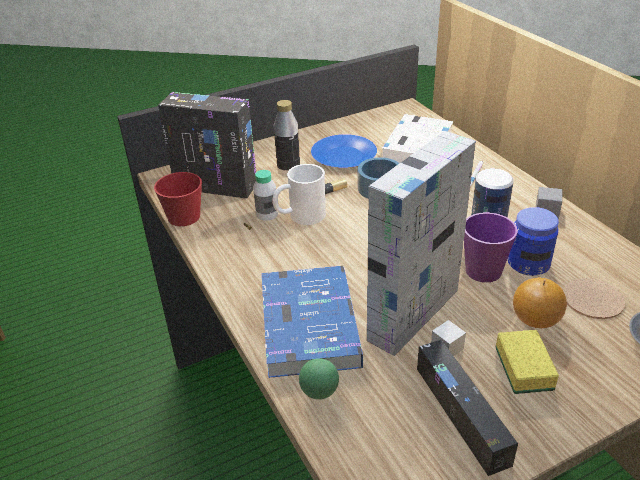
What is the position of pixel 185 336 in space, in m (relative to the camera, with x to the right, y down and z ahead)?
(-0.362, 0.260, 1.801)

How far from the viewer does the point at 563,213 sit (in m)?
1.304

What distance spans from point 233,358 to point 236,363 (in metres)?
0.022

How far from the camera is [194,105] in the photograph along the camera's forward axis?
1.296 m

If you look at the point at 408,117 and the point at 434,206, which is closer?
the point at 434,206

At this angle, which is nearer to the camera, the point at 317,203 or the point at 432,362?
the point at 432,362

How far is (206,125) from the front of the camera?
130.1cm

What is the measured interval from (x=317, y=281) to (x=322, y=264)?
0.290 feet

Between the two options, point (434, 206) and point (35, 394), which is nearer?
point (434, 206)

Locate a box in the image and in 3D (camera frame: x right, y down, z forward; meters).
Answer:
[467,408], at (0.193, 0.221, 0.877)

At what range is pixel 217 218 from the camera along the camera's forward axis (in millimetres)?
1330

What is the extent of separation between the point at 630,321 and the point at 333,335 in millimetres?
457

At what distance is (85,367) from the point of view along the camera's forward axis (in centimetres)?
187.3

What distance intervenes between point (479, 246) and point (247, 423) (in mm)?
880

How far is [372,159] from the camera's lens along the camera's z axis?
4.588 ft

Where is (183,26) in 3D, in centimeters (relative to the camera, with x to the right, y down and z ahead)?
(-74.0, -115.7, 362.5)

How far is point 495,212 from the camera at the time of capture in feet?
3.927

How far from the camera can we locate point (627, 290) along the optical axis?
112.2 centimetres
